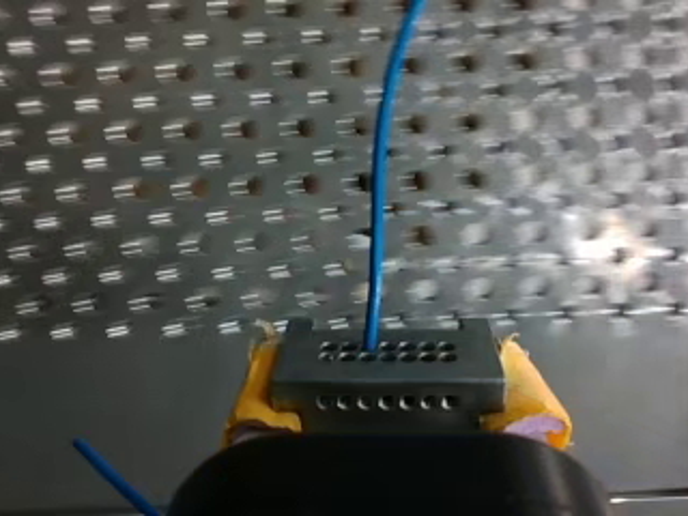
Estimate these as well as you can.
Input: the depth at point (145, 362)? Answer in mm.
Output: 238
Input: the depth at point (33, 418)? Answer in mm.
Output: 242
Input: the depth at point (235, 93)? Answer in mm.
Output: 229
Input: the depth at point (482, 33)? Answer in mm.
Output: 224
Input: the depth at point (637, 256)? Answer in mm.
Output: 229
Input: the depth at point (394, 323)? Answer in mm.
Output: 234
